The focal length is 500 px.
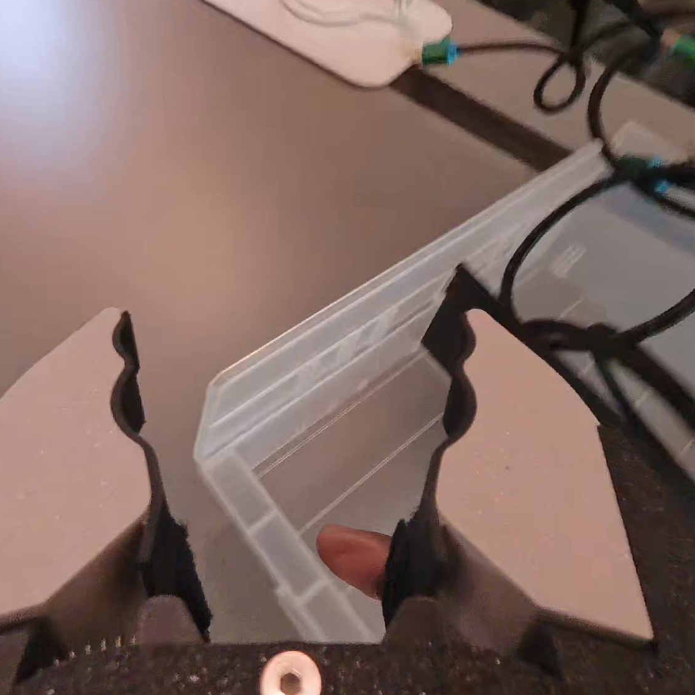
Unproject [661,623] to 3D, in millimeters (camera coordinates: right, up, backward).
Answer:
(37, -33, -64)

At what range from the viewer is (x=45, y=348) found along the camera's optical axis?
26.5 cm

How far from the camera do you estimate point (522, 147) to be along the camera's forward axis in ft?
1.415

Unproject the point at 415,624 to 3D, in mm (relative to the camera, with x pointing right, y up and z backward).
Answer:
(7, -32, -60)

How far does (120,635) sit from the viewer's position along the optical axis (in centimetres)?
6.9

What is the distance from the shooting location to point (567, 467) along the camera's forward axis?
3.32 inches

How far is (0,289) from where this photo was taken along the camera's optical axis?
0.275 metres

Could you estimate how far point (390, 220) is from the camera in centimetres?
36.3

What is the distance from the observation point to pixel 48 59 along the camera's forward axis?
37.3cm

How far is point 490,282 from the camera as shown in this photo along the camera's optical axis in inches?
12.07

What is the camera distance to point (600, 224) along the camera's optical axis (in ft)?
1.323
